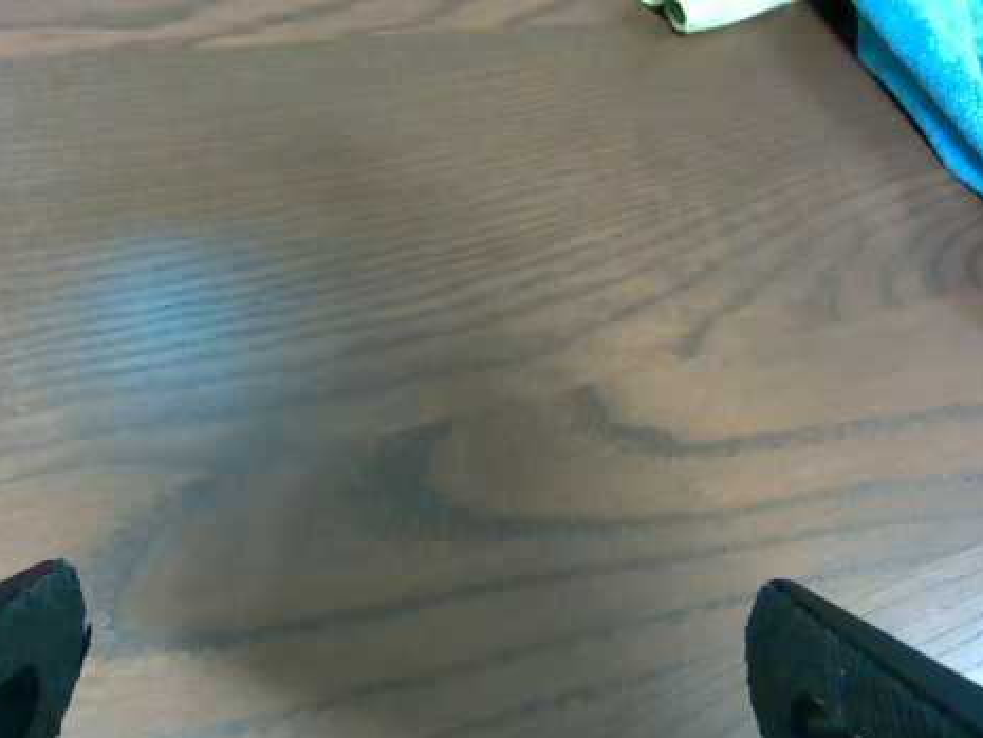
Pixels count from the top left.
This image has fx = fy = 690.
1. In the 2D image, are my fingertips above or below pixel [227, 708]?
Above.
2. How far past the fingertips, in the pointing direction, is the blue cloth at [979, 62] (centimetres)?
About 29.1 cm.
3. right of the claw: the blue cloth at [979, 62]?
Yes.
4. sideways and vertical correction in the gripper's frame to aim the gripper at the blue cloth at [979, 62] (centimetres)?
27.1 cm right; 7.4 cm up.
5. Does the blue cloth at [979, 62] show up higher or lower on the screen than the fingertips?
Higher.
